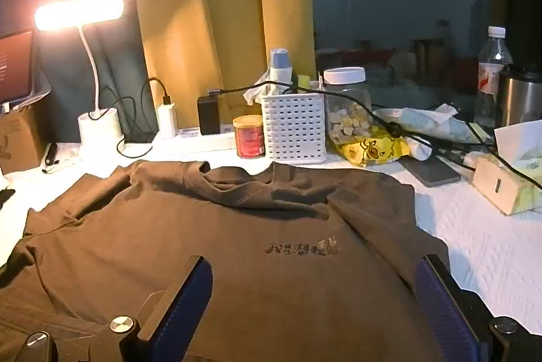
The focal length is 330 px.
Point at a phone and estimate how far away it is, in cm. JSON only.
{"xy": [432, 172], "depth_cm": 45.8}
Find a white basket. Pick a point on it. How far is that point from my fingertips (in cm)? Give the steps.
Where the fingertips would meet: pixel (316, 261), depth ~ 12.9 cm
White basket: pixel (295, 121), depth ~ 48.3 cm
Forward = object depth - fingertip depth = 48.3 - 12.9 = 35.4 cm
Right of the fingertips ~ -2.9 cm
Down from the fingertips ~ -10.9 cm
Straight-line distance = sqrt(forward**2 + right**2 + down**2) = sqrt(35.4**2 + (-2.9)**2 + (-10.9)**2) = 37.2 cm
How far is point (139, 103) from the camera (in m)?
0.582
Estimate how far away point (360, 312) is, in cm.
25.0
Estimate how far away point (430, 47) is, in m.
0.768
